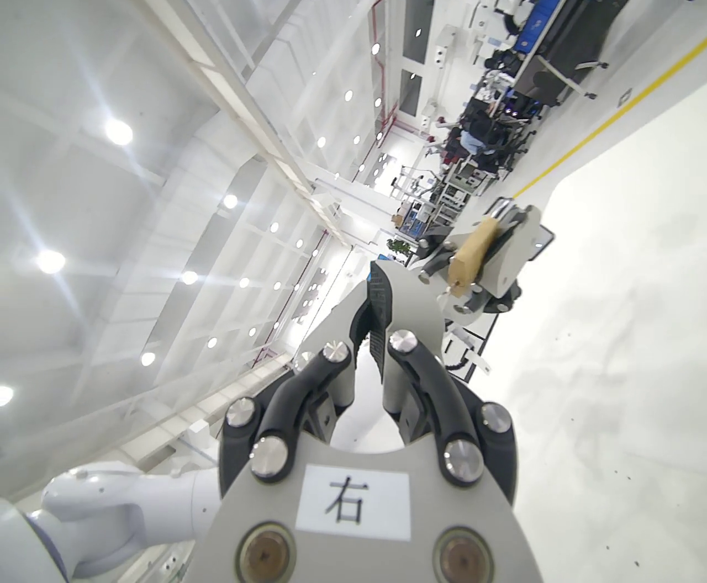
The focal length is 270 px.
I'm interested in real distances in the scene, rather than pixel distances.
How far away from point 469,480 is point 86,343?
4.884 m

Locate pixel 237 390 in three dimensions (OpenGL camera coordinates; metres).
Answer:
(-2.873, -2.784, -6.382)

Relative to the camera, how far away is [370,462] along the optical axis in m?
0.063

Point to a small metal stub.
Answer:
(455, 287)

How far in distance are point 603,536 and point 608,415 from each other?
0.103 meters

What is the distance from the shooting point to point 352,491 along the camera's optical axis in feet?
0.187

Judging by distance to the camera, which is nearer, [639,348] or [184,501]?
[639,348]

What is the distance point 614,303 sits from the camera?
288mm

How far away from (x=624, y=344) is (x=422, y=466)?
32.4 centimetres

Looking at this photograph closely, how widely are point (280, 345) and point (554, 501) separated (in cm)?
768.2

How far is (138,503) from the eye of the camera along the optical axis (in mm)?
347

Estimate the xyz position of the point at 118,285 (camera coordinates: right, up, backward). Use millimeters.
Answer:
(-3025, -97, -3227)

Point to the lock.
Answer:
(470, 258)

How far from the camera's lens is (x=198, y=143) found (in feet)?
11.194

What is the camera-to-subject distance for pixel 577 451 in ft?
0.817

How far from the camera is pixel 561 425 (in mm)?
285

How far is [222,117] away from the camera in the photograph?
345.3 centimetres

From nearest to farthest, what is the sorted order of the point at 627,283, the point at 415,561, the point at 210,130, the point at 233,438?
the point at 415,561 < the point at 233,438 < the point at 627,283 < the point at 210,130

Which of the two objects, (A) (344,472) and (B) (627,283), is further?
(B) (627,283)
